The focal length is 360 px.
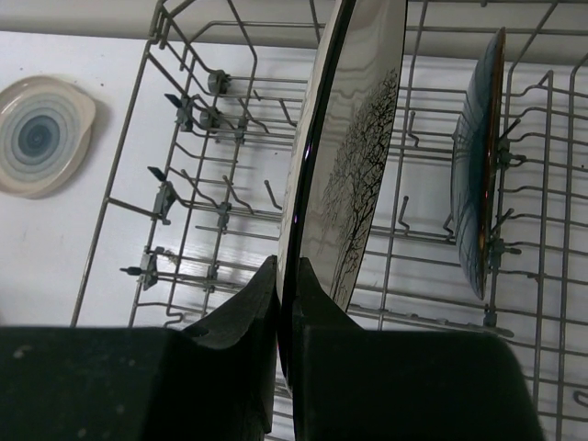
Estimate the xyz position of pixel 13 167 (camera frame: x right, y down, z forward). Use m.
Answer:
(-0.430, -0.075, 0.531)

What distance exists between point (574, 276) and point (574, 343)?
6.5cm

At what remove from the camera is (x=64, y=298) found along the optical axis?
1.606 ft

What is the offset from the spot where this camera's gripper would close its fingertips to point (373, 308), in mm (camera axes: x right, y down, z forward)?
(84, 80, 247)

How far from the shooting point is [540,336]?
32.9cm

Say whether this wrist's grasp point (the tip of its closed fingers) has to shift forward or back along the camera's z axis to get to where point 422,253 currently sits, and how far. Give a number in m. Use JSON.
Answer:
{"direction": "forward", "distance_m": 0.245}

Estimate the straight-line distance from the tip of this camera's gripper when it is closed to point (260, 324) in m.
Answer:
0.070

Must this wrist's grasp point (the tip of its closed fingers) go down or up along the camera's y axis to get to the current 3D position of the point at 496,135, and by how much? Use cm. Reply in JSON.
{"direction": "up", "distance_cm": 6.8}

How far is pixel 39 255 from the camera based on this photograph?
0.508m

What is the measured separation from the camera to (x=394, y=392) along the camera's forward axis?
0.030 meters

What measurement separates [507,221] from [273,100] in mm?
314

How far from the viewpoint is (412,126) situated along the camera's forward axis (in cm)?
42.6

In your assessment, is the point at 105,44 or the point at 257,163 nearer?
the point at 257,163

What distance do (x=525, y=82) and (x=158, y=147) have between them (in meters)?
0.472

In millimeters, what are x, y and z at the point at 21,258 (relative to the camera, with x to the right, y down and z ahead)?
(-403, 59, 513)

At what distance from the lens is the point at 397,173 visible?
0.417 m

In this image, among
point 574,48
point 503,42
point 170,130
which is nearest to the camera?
point 503,42

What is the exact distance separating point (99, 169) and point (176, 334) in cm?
56.1

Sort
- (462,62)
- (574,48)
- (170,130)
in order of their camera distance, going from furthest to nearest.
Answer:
(170,130)
(462,62)
(574,48)

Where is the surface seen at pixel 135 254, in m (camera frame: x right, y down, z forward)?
(-0.225, 0.049, 0.485)

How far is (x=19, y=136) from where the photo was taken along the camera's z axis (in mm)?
538

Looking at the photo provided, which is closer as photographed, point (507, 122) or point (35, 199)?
point (507, 122)

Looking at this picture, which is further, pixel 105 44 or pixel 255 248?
pixel 105 44

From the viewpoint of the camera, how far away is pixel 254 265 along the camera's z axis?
436mm

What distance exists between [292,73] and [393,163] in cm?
18.3

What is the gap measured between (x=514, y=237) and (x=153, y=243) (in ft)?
1.423

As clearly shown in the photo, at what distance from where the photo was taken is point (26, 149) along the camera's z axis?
0.532 meters
